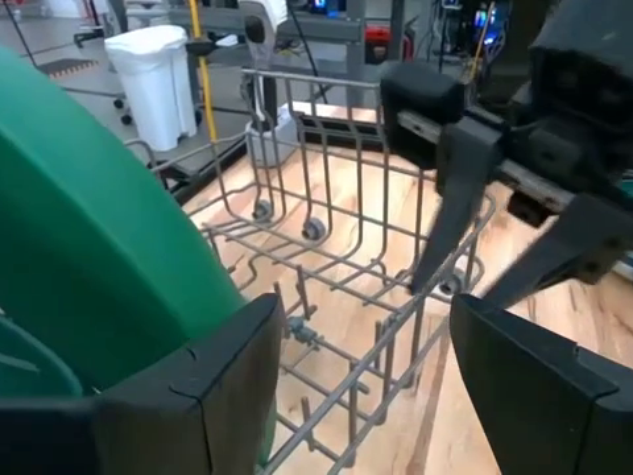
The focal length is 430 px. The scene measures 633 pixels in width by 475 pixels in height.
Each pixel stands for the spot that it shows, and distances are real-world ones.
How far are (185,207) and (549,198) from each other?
1.501 feet

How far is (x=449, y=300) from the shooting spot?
40.3cm

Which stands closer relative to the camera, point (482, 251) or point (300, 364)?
point (300, 364)

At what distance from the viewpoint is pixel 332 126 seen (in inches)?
28.97

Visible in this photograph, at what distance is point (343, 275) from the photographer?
0.452 meters

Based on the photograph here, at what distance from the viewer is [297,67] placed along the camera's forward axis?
2437mm

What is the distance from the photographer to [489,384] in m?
0.085

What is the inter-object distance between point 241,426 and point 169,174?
0.558 m

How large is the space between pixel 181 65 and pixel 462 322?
108.11 inches

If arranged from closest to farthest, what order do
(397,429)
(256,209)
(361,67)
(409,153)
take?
(409,153), (397,429), (256,209), (361,67)

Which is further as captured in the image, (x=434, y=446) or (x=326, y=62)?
(x=326, y=62)

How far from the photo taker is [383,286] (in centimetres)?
43.4

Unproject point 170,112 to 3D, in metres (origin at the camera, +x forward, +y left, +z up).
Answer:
(2.631, 0.884, 0.758)

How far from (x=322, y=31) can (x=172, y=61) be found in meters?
0.910

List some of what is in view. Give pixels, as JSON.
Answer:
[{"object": "dark green plate", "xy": [50, 226]}]

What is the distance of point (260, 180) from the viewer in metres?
0.617

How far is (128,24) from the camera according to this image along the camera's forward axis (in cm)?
286.0

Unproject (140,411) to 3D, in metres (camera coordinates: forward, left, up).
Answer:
(0.043, 0.018, -0.017)
